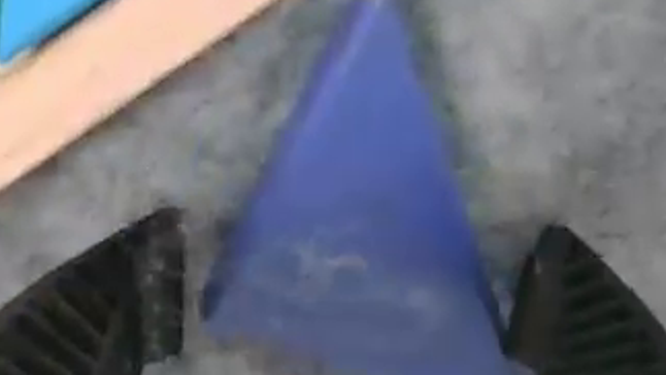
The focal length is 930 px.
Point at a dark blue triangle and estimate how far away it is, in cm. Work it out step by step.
Position in the image: (351, 268)
Opposite edges: (212, 273), (460, 193)
Apparent size = sqrt((460 - 212)^2 + (273 - 193)^2) = 261 px
Real size: about 3.3 cm
Depth = focal length * real size / apparent size = 930 * 3.3 / 261 = 11.8 cm
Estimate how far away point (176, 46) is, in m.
0.101
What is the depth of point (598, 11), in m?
0.110
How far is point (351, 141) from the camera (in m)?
0.112
